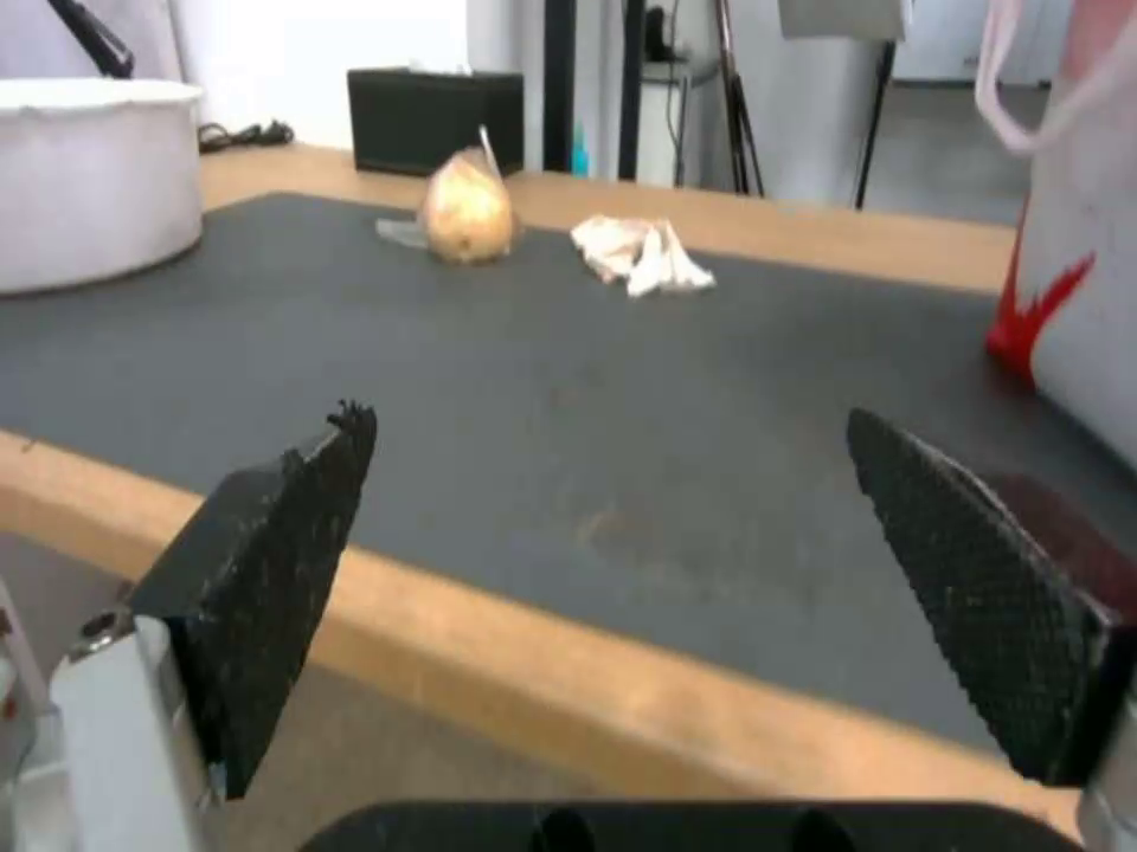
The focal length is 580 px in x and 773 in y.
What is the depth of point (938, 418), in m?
0.32
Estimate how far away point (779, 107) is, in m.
2.45
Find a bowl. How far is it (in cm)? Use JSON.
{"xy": [95, 179], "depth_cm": 40.4}
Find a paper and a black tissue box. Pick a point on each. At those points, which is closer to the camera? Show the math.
Paper: at (638, 253), depth ~ 49.0 cm
Black tissue box: at (434, 104), depth ~ 74.0 cm
Comparison: 49.0 < 74.0
Closer: paper
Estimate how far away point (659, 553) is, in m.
0.23
